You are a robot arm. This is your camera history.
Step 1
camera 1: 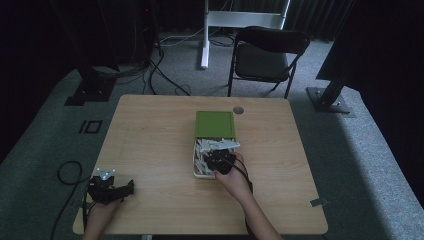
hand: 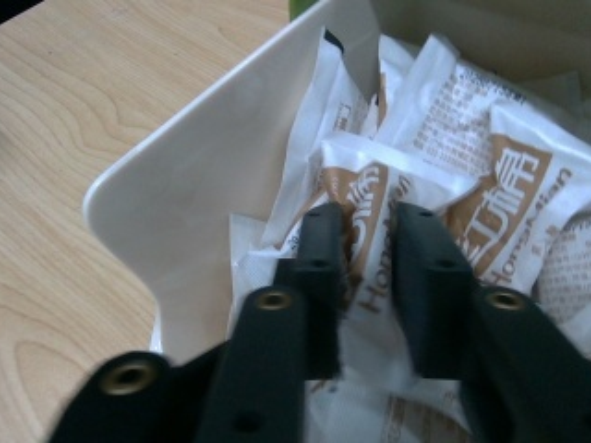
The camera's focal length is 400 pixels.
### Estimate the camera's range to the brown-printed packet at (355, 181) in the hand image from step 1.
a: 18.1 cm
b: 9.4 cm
b

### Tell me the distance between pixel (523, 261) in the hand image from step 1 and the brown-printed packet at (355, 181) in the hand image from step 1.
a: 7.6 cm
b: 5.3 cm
b

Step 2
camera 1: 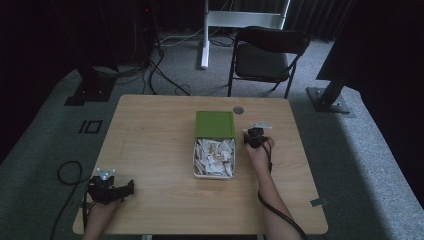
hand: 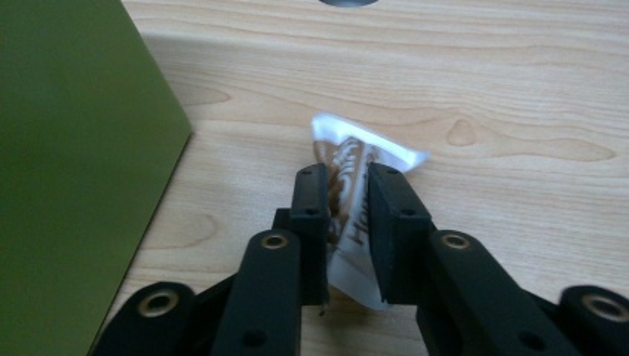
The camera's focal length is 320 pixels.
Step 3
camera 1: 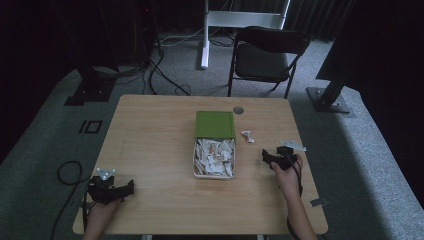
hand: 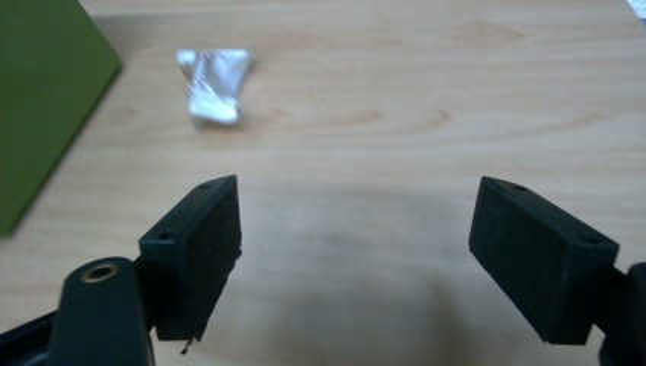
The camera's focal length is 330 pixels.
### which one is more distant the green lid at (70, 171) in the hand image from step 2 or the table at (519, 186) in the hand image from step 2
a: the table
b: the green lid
a

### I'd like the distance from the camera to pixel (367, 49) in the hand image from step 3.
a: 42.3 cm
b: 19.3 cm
b

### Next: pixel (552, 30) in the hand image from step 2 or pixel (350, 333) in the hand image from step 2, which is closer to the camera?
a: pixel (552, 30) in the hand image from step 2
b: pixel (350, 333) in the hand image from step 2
b

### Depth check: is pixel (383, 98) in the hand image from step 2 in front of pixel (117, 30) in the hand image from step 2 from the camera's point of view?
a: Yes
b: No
b

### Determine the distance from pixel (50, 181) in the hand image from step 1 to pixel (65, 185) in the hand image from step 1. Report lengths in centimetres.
1.2 cm

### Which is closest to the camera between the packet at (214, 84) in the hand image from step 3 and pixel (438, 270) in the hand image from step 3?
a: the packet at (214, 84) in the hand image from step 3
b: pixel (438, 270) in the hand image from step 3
b

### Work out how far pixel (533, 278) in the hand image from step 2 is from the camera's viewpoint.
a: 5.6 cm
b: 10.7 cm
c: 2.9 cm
b

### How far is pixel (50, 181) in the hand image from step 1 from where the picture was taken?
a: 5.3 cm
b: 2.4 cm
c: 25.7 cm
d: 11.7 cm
c

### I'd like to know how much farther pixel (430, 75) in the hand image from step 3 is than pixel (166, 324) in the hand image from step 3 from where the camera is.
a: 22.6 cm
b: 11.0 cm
b

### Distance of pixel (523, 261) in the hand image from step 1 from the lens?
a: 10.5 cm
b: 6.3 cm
a

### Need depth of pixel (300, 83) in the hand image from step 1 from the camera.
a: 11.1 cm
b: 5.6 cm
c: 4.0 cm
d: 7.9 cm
a

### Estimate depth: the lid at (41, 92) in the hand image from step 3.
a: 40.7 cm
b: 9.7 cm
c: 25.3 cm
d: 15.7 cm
d

